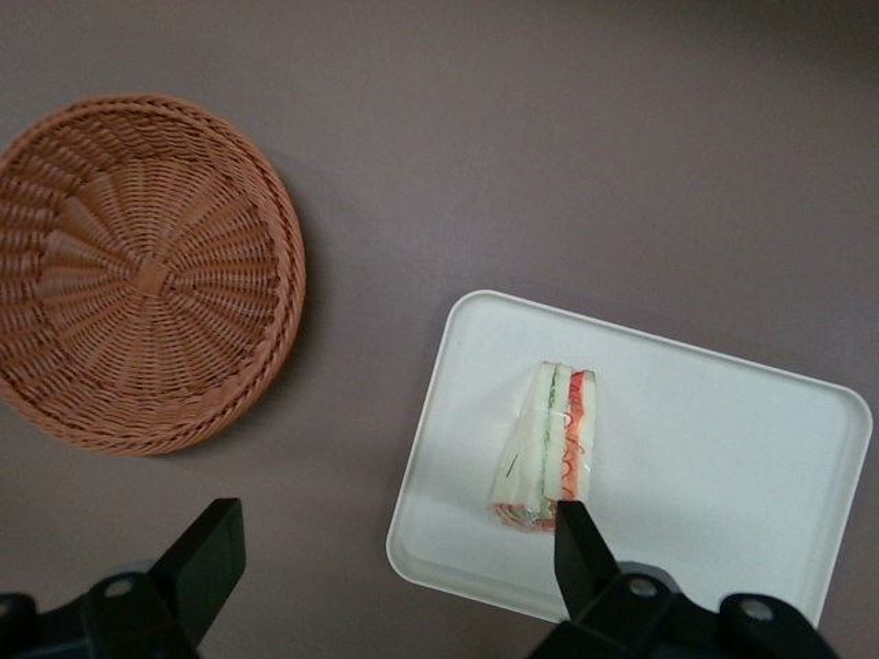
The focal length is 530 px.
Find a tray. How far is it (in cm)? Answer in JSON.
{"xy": [728, 459], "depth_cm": 46.7}
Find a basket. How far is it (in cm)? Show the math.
Location: (154, 260)
Edge pixels: (152, 96), (152, 453)
Apparent size = 453 - 96 = 357 px
Physical size ≈ 28.9 cm
Depth = focal length · physical size / apparent size = 530 · 28.9 / 357 = 42.9 cm
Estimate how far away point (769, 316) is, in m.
0.468
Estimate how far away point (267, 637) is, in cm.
47.9
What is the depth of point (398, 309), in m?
0.477
